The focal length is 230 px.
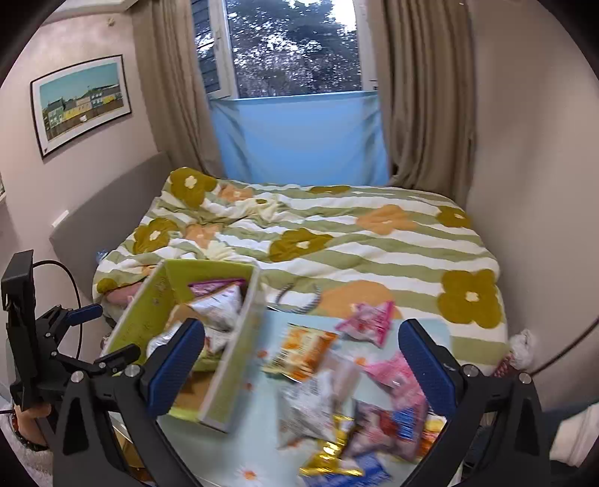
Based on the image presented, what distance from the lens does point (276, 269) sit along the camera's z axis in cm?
81.8

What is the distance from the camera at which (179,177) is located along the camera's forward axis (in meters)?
1.13

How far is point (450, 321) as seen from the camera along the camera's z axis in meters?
0.58

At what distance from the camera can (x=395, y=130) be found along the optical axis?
103.9 centimetres

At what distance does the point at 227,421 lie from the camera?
0.962ft

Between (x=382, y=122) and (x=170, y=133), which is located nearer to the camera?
(x=382, y=122)

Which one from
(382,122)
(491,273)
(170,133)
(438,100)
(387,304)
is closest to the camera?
(387,304)

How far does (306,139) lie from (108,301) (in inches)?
58.42

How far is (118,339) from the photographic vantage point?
318 mm

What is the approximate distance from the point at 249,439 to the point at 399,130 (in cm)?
137.4

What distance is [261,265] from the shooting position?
0.85 metres

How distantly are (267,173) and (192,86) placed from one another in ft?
2.76

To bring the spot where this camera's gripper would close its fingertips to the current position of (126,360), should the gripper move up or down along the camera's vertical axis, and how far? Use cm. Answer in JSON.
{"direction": "down", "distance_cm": 5.4}

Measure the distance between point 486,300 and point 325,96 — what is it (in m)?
1.38

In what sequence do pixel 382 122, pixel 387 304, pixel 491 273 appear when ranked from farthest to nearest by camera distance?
pixel 382 122 > pixel 491 273 > pixel 387 304

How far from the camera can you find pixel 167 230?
1.03 m

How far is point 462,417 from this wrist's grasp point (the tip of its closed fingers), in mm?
100

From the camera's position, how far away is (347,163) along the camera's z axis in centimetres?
144.7

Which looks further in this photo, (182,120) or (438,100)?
(182,120)

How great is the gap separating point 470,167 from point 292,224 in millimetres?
1121

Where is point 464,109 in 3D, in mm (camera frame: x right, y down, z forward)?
(934, -826, 847)

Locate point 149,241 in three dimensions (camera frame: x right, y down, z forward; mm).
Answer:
(-764, -71, 991)

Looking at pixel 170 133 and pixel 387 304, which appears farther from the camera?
pixel 170 133

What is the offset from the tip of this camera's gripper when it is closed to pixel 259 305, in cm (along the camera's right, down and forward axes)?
(-7.9, 6.1, 30.6)

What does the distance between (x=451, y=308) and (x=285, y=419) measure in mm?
617

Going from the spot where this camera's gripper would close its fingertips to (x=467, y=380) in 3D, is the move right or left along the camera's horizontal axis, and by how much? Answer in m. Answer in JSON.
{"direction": "right", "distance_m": 0.059}

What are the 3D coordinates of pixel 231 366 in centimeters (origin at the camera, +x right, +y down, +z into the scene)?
(-10.3, 16.8, 30.9)
